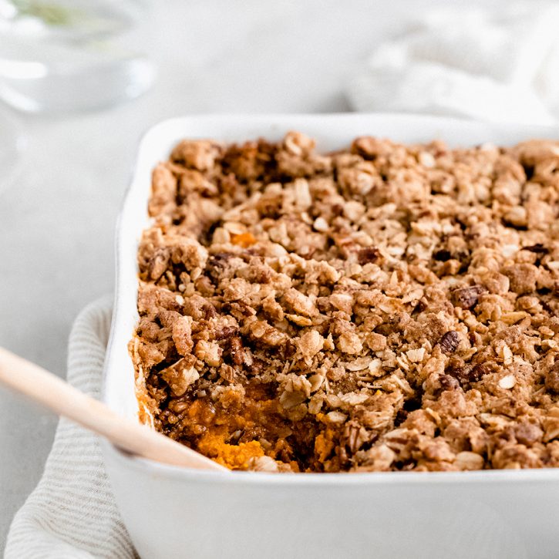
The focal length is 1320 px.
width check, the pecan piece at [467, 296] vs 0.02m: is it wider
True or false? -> False
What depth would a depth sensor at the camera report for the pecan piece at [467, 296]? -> It's roughly 0.557m from the lens.
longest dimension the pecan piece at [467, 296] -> It's about 0.015m long.
